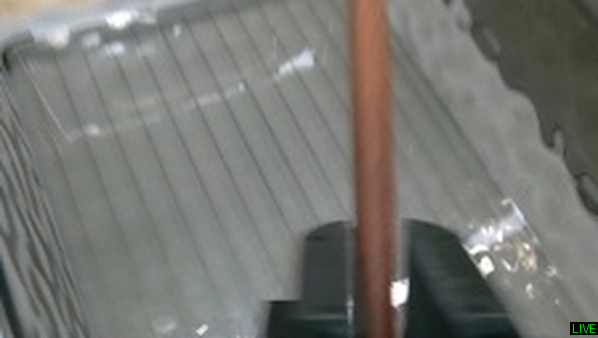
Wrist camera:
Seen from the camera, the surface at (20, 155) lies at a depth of 18.3 centimeters.
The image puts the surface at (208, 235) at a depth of 19.2 centimeters.
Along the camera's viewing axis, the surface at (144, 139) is 20.9 centimeters out.
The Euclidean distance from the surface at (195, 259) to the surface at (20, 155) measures 6.2 centimeters.
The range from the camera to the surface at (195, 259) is 18.7 centimeters.
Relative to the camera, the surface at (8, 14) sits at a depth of 22.4 centimeters.
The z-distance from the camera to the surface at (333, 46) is 24.0 centimeters.
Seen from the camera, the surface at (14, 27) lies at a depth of 22.6 centimeters.
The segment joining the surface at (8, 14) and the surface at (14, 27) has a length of 0.5 centimeters.
